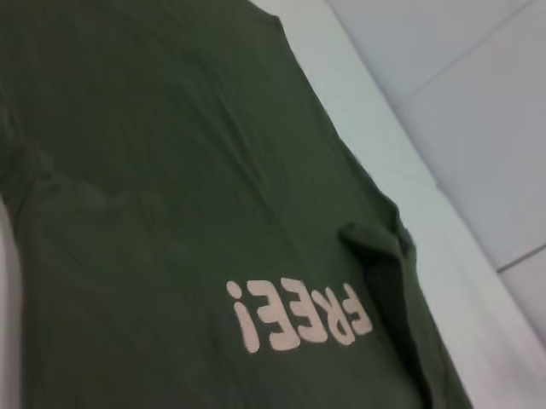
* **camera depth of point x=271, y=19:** 0.765 metres
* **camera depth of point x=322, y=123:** 0.673 metres
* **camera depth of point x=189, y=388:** 0.270 metres
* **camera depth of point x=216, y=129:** 0.459 metres
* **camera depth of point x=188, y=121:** 0.431 metres
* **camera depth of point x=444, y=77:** 0.986 metres
